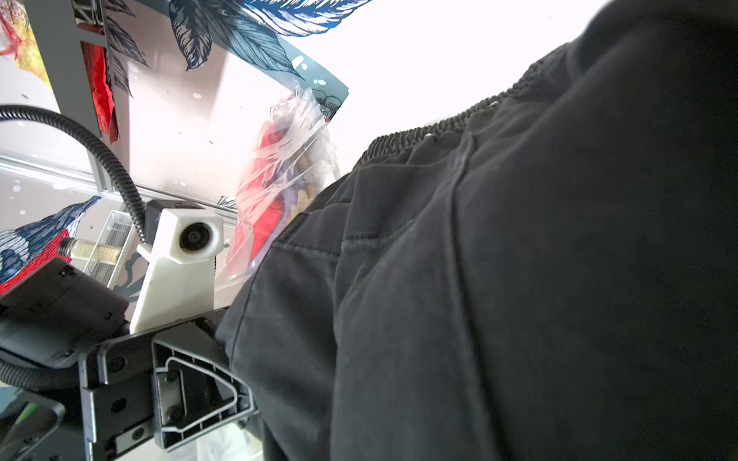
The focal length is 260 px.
* **distance camera to the surface at (351, 75):** 20 in
* **distance camera to the surface at (88, 87):** 14 in
* **distance camera to the surface at (87, 109):** 15 in
* **distance camera to the surface at (265, 74):** 21 in
* **distance camera to the surface at (85, 210):** 28 in
* **distance camera to the surface at (255, 31):** 18 in
* **depth to the surface at (243, 123):** 24 in
